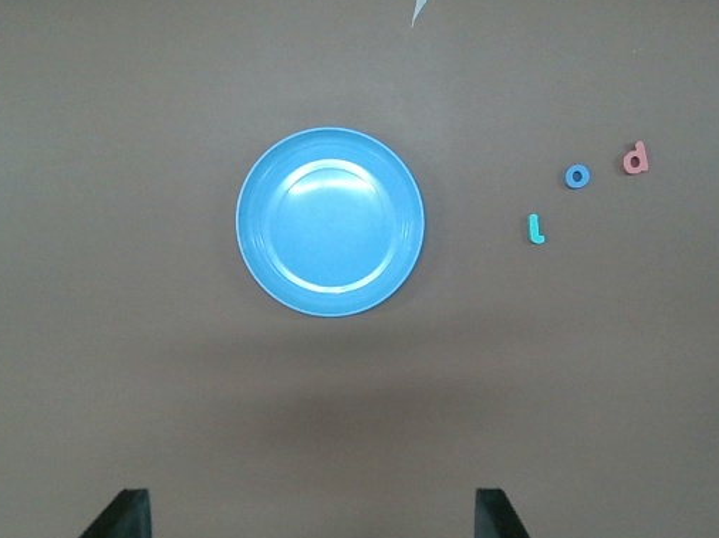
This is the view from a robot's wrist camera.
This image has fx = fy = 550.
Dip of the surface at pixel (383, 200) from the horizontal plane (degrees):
11 deg
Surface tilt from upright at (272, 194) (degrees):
75 deg
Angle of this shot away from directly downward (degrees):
6 deg
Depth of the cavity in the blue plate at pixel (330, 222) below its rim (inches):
0.7 inches
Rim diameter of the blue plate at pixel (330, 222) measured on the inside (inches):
7.3 inches
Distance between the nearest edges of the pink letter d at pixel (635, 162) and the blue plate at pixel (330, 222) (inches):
8.6 inches
